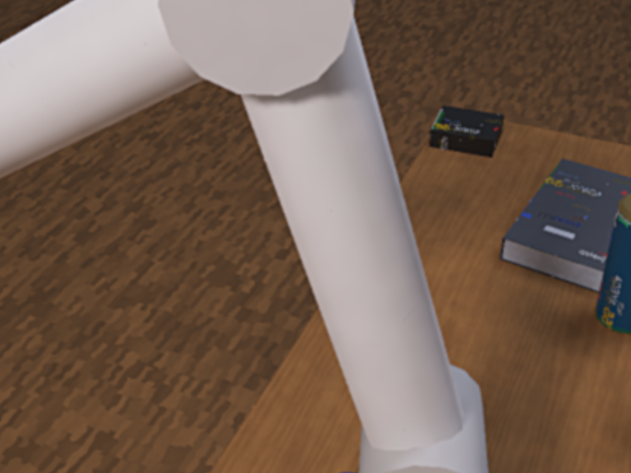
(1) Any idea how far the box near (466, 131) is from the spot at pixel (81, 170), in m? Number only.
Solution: 1.90
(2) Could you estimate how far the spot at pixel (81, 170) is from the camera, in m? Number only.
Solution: 2.80
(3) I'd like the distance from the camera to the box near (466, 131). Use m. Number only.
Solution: 1.13
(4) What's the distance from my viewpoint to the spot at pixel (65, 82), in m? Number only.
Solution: 0.40
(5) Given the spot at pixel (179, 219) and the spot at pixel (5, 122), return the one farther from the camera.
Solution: spot at pixel (179, 219)
